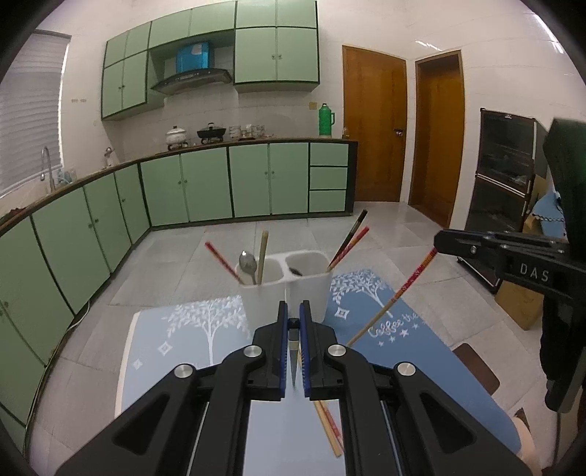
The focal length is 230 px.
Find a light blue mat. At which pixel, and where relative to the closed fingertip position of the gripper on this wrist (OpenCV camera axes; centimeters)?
(175,329), offset (-22.6, 12.1, 24.3)

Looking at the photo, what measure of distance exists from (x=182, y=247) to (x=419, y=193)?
2.86m

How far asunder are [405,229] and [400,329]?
1.93m

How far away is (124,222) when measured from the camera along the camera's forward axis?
1.52m

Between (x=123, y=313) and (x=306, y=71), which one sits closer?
(x=123, y=313)

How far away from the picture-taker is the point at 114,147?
1.79 m

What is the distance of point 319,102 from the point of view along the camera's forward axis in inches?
84.02

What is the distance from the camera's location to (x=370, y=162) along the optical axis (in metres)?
2.54

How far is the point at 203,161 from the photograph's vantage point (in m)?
1.83

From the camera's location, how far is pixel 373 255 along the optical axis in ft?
5.23

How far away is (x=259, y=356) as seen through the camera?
2.88 inches

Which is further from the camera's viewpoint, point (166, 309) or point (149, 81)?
point (149, 81)

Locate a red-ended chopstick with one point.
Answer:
(396, 293)

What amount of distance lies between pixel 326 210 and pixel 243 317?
6.304 ft

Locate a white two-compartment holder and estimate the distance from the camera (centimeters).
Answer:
(311,289), 34.4 centimeters

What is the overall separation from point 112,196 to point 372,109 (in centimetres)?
284.9

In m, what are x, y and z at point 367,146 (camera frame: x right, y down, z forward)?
(0.908, -1.257, 2.444)

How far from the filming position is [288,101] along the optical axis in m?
2.10

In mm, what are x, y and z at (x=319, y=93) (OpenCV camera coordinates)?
(303, -1752, 2076)

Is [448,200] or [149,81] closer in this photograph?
[149,81]
